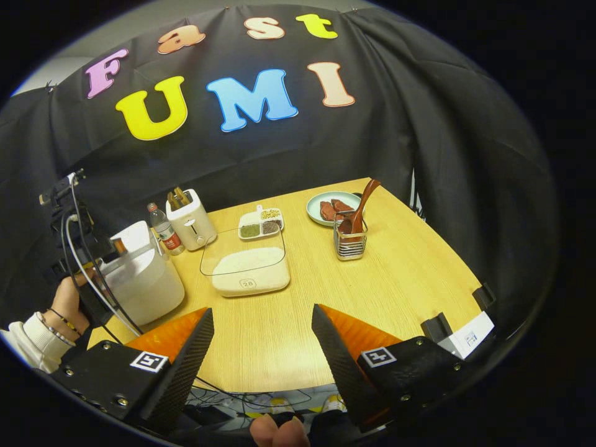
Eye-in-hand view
The depth of the table at (395, 292) is 39 centimetres.
The distance from the camera to the point at (305, 197) is 80 centimetres.
The nearer to the camera, of the point at (134, 226) and the point at (330, 133), is the point at (134, 226).
